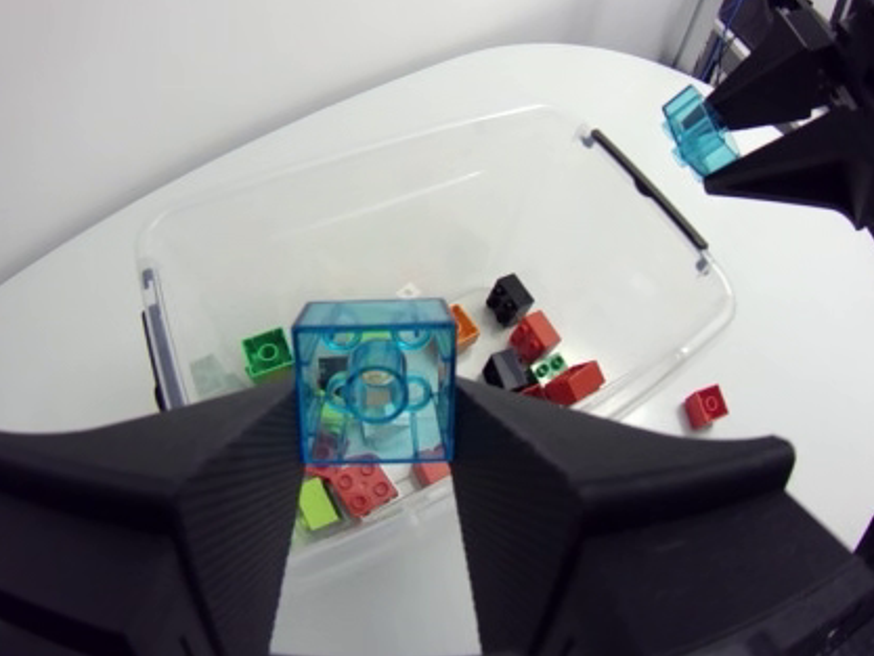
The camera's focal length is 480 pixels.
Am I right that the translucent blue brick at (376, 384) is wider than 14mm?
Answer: yes
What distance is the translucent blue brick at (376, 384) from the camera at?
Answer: about 86mm
